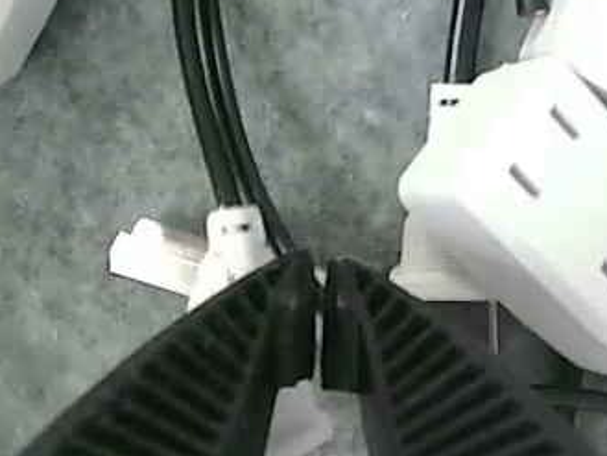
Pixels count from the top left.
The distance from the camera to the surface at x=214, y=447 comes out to 9.3 cm.
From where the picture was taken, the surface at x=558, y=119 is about 12.2 cm away.
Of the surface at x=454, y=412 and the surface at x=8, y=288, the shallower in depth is the surface at x=454, y=412.
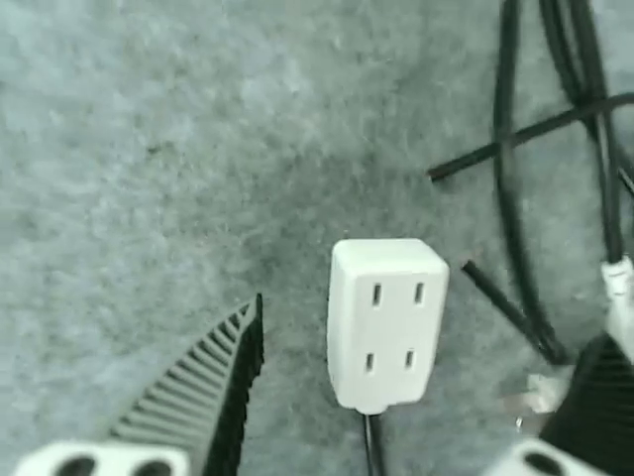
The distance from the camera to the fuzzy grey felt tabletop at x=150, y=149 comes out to 12.9 cm.
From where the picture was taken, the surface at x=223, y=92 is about 12.9 cm away.
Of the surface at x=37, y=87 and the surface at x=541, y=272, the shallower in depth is the surface at x=37, y=87.
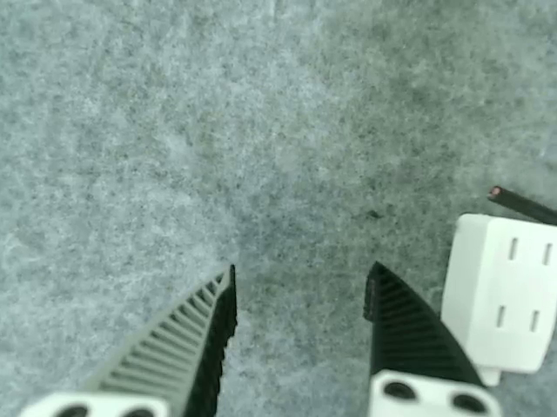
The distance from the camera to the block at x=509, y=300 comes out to 12.3 cm.
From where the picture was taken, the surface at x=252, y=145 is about 13.1 cm away.
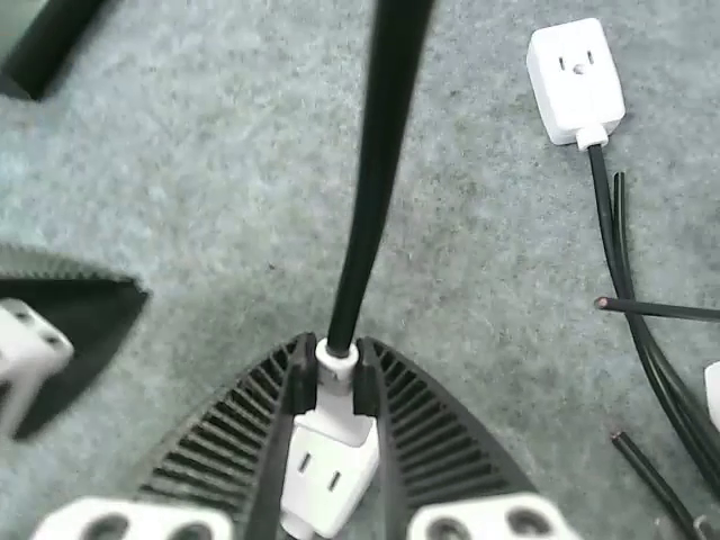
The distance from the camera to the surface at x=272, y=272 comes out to 22.2 cm.
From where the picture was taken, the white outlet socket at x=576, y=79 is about 21.5 cm away.
